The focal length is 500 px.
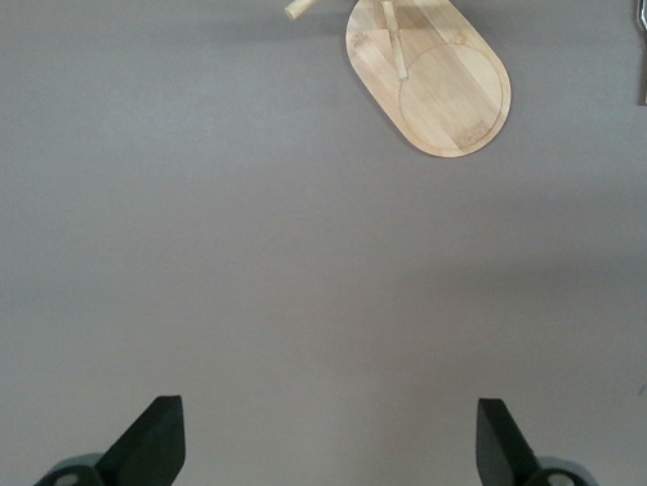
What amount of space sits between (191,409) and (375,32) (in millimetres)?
533

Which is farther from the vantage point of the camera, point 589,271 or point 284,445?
point 284,445

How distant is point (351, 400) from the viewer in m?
0.658

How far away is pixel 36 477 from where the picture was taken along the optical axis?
727 millimetres

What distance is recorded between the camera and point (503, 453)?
117mm

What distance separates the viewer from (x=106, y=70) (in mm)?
613

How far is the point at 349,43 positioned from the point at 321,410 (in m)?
0.462

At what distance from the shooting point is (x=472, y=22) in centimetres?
55.7

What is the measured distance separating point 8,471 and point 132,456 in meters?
0.772

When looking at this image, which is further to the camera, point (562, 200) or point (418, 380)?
point (418, 380)

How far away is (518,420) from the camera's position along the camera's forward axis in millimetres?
640

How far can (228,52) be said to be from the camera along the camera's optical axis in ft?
1.948

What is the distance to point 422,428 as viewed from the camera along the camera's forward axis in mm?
655

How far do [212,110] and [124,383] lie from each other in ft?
1.245

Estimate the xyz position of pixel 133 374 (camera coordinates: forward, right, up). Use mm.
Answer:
(683, -251, -175)

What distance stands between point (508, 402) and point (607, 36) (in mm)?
463

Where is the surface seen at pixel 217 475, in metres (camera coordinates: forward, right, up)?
(0.699, -0.145, -0.319)

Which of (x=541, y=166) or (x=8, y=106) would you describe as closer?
(x=541, y=166)

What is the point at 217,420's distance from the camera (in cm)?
68.3

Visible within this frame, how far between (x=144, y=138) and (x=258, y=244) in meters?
0.188

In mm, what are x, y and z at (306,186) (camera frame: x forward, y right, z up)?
(612, -20, 69)
